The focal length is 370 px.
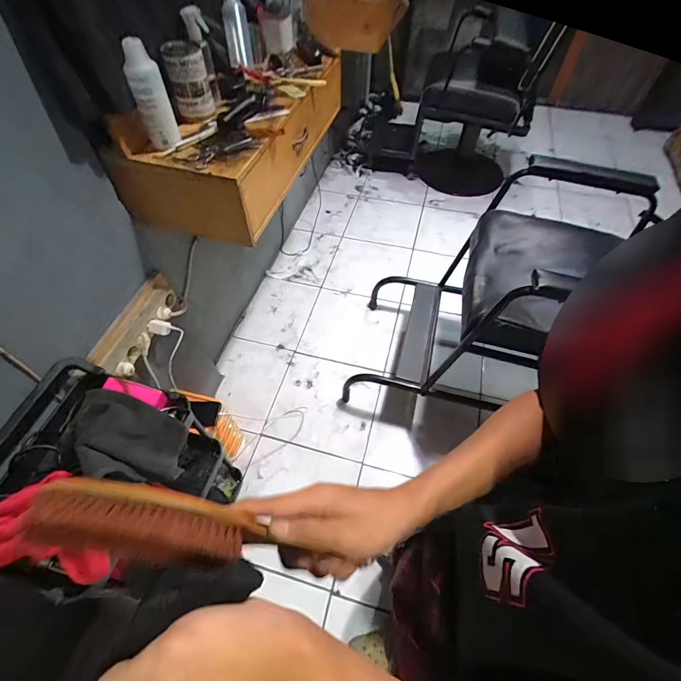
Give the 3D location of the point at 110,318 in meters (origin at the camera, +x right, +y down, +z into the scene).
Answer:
(-0.533, -0.052, 0.849)

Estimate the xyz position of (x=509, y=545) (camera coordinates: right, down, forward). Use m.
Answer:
(0.130, 0.157, 0.280)

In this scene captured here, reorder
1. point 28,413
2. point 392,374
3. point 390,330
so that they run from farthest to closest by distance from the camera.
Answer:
1. point 390,330
2. point 392,374
3. point 28,413

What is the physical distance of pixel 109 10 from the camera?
668 millimetres

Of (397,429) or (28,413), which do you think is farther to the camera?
(397,429)

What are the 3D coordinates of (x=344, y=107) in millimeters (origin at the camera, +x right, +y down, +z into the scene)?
(25, -1474, 2316)

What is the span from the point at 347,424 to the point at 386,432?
5.93 inches

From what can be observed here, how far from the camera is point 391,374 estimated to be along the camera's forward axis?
149.0cm

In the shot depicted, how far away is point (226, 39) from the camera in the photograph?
0.994 metres

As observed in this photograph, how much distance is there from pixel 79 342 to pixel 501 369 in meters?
1.289

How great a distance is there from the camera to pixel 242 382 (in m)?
1.535

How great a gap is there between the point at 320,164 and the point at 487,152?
1.234 m

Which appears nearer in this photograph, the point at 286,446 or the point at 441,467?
the point at 441,467

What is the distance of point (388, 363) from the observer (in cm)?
154.0

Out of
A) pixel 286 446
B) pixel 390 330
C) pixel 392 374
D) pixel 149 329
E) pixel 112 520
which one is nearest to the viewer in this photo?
pixel 112 520

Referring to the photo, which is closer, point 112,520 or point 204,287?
point 112,520

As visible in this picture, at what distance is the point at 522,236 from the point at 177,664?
4.035ft

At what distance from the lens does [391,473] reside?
51.62 inches

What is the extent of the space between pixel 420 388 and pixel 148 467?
84.8 cm

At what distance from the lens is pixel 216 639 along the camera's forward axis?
17.8 cm

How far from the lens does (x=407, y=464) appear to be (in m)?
1.332

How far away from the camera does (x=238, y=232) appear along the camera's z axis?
92.0 cm

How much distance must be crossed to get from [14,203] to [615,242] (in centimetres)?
140.0
